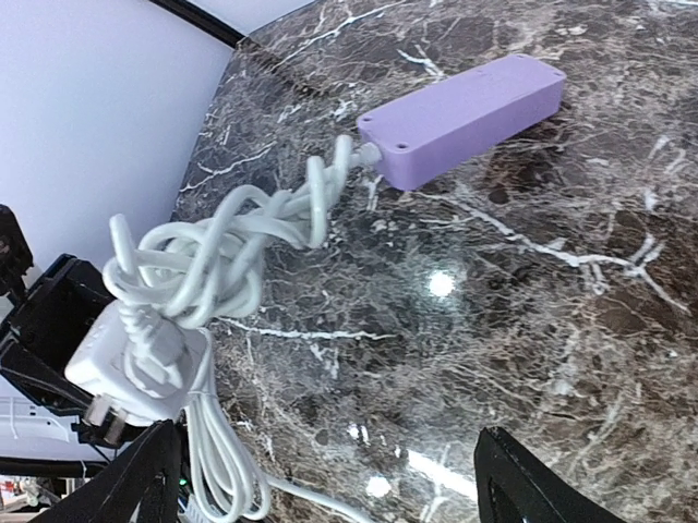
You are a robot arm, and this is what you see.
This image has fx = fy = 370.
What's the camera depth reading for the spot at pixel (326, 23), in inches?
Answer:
18.7 inches.
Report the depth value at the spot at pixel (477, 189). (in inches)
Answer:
10.8 inches.
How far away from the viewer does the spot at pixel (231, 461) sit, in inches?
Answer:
9.2 inches.
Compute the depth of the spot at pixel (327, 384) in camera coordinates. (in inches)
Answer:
13.0 inches.
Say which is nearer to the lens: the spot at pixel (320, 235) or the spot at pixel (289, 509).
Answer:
The spot at pixel (320, 235).
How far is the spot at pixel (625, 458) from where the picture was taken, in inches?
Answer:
6.4 inches.
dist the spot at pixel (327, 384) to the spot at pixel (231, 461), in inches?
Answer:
4.8 inches.
